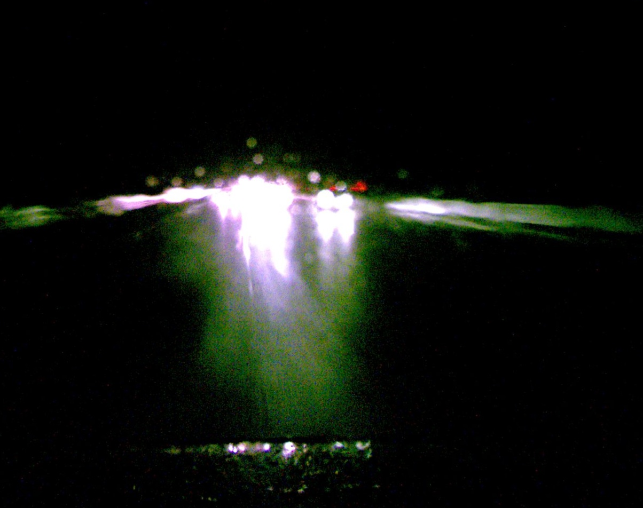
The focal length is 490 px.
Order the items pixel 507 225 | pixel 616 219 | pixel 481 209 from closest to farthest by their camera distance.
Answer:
pixel 616 219
pixel 507 225
pixel 481 209

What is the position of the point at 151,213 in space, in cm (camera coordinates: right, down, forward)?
(-1111, -255, 3072)

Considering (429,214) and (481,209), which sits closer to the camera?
(481,209)

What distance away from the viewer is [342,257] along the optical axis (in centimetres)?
1156

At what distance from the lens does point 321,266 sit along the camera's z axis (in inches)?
408

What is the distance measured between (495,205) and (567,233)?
168 inches

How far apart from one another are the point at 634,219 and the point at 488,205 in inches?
265

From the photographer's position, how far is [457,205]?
72.2ft

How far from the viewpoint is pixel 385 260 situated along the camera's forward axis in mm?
11154

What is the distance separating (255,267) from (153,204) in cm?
2853

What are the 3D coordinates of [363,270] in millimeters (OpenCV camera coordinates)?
(796, 302, 9937)

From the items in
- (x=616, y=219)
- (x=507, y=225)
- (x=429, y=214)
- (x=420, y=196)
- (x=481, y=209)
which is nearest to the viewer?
(x=616, y=219)

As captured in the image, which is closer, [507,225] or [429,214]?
[507,225]

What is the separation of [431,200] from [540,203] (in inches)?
321

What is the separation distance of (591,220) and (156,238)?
12492mm

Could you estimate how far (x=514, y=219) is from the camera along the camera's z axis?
1783 centimetres

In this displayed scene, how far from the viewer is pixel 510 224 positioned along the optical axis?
1805cm

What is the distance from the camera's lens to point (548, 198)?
16.7m

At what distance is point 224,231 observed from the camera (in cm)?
1811

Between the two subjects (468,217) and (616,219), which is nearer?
(616,219)

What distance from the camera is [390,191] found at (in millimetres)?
32381

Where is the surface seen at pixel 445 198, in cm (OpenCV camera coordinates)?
(563, -264, 2392)

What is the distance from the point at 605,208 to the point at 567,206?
150 centimetres
